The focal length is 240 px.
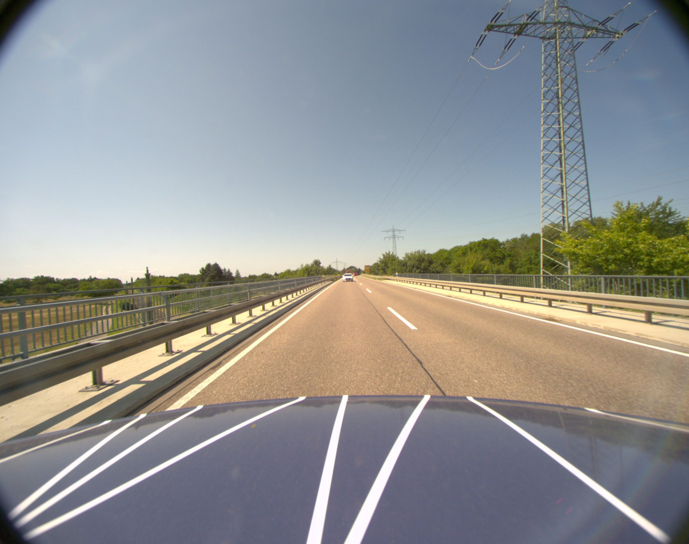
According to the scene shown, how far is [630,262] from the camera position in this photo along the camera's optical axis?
400 inches

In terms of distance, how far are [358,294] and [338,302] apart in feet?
12.1

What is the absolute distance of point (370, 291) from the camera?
18.6 meters

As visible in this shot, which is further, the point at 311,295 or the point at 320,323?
the point at 311,295

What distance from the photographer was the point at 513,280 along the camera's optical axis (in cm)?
1131

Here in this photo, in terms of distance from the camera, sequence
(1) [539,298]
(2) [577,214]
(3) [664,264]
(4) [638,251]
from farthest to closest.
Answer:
(2) [577,214], (4) [638,251], (3) [664,264], (1) [539,298]

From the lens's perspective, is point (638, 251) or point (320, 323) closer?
point (320, 323)

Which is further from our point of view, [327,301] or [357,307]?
[327,301]

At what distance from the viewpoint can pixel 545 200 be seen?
86.2ft

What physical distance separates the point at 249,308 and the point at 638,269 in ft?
50.0

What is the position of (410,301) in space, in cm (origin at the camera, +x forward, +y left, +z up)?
(1219, -326, -137)

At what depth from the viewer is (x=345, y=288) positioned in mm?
24132

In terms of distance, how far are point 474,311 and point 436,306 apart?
1557mm

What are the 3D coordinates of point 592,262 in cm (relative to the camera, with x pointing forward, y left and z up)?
(1117, -1138, 54)

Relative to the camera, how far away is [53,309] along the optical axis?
504cm

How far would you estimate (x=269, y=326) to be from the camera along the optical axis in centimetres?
779

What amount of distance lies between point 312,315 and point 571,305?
9297mm

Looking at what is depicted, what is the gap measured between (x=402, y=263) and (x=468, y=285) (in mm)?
60156

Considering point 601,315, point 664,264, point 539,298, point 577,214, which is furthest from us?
point 577,214

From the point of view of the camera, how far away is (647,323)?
559 cm

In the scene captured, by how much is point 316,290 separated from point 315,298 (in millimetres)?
5882

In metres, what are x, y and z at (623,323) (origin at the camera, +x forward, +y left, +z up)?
(6.10, -7.00, -1.22)

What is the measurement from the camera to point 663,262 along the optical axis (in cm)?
877
